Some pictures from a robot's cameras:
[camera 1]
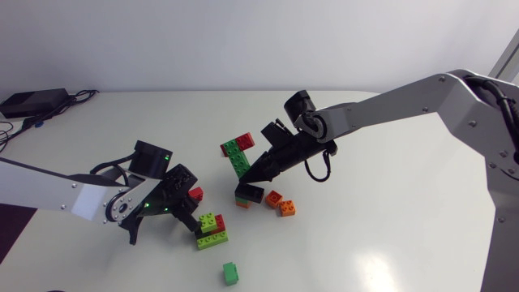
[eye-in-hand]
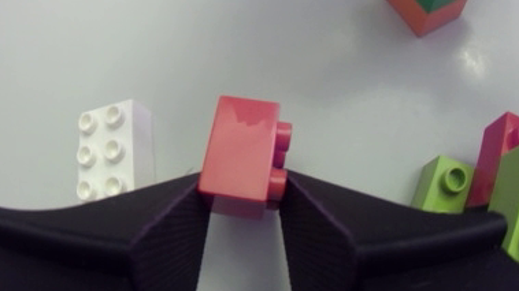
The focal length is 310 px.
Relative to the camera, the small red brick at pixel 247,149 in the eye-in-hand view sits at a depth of 9.9 cm.
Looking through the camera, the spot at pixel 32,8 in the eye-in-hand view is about 20.5 cm away.
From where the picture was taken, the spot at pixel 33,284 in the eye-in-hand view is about 3.7 cm away.
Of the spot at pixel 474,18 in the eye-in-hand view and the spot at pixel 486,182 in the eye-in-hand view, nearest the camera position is the spot at pixel 486,182 in the eye-in-hand view.
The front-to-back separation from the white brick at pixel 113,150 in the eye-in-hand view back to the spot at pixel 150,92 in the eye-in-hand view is 2.8 cm.
